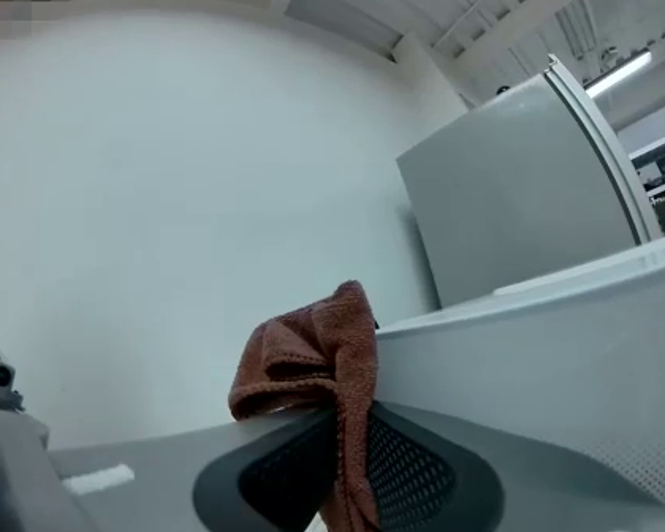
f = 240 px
### Could you check if the cloth at (x=320, y=358) is closer to the camera than 6cm? (Y/N)
N

### Can you estimate how far the cloth at (x=320, y=358) is from the point at (x=455, y=225) (cm)? Digits only.
60.4

### How far away does the point at (x=209, y=418) sit from the point where this was shot (cm)? Digits only.
40.6

### Which would the camera see as farther away: the point at (x=562, y=412) or the point at (x=548, y=187)?
point at (x=548, y=187)

